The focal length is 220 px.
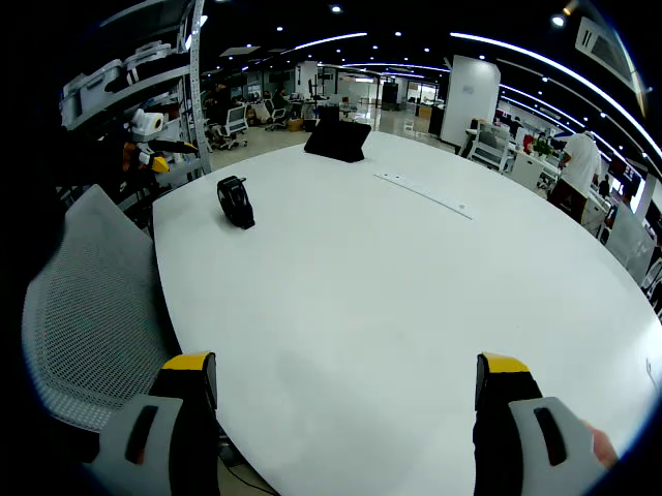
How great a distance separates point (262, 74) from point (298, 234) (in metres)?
6.490

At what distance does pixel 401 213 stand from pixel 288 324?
1.071 ft

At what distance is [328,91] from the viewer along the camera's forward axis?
4744 millimetres

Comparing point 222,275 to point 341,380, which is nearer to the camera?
point 341,380

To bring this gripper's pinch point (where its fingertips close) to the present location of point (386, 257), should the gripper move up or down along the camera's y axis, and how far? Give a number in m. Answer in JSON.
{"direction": "up", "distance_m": 0.056}

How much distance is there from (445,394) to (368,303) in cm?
15.3

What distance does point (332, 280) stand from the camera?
30.6 cm

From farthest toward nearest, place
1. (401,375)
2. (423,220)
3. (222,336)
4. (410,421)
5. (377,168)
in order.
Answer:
(377,168) → (423,220) → (222,336) → (401,375) → (410,421)

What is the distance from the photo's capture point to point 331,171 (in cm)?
61.0

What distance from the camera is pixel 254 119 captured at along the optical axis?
4.299 meters

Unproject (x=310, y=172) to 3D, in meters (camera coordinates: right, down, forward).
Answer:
(-0.083, -0.238, 0.600)

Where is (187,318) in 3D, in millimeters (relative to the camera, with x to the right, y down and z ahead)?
(-210, 90, 241)

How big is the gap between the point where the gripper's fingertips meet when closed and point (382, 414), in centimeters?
11.7

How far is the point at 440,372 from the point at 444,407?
1.73 inches

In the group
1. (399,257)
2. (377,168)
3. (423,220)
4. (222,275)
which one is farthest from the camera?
(377,168)

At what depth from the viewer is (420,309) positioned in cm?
27.2

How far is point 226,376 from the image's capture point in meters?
0.193

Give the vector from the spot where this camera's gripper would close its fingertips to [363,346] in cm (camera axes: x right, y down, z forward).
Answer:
(2.3, 4.4, 10.8)

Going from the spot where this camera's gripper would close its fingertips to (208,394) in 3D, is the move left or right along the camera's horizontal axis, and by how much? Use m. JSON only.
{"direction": "left", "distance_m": 0.063}

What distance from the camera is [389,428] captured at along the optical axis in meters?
0.162

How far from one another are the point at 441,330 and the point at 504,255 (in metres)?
0.257

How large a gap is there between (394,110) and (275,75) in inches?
137.72

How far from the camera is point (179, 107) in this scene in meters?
0.872

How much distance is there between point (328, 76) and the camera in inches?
180.03

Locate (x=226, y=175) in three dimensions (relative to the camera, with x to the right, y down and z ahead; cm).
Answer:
(-36.8, -25.6, 61.0)

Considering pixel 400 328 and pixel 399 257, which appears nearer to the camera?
pixel 400 328

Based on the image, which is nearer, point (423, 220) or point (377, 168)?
point (423, 220)
